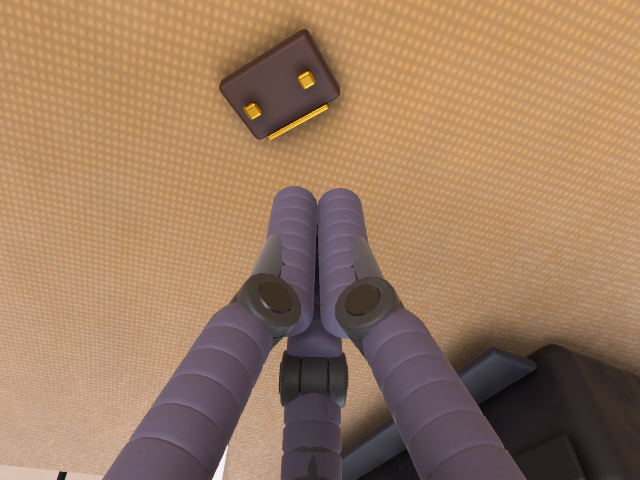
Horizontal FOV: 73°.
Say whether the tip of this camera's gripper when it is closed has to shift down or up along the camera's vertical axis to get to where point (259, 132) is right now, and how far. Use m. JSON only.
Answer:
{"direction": "up", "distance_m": 0.056}

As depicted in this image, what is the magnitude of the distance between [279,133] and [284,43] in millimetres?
44

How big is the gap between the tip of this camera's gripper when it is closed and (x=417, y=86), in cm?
13.6

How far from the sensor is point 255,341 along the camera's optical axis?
8.2 centimetres

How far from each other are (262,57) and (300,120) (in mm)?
35

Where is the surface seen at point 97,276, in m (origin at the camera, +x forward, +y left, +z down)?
(0.324, 0.167, 0.027)

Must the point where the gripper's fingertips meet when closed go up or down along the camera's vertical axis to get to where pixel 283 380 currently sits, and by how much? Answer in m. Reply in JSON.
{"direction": "down", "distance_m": 0.035}

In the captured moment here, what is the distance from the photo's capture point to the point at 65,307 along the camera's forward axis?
348mm

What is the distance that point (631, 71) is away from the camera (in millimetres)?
222

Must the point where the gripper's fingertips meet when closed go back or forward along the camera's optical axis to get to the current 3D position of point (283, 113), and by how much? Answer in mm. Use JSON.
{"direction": "forward", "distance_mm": 95}

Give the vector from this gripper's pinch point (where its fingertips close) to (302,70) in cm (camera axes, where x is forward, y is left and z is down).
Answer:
(8.0, 0.8, -8.1)

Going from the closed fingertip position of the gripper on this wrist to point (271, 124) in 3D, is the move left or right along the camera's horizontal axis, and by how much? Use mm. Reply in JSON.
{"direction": "left", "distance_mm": 25}

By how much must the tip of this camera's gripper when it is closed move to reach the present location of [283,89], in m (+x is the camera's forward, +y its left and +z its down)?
(0.087, 0.017, -0.074)

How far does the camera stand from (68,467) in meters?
0.571

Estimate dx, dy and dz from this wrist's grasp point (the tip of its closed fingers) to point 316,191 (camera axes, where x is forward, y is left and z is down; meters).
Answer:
(0.142, 0.001, -0.029)

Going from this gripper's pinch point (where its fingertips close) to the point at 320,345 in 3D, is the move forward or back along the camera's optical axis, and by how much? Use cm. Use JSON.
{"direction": "back", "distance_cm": 2.6}

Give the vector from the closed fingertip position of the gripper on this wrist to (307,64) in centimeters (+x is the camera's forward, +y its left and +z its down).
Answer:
(7.8, 0.5, -8.3)

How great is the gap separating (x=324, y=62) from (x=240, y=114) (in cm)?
5.1

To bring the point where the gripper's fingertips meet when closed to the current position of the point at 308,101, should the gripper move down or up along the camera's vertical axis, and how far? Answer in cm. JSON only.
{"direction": "up", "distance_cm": 6.9}

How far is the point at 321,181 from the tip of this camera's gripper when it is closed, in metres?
0.142
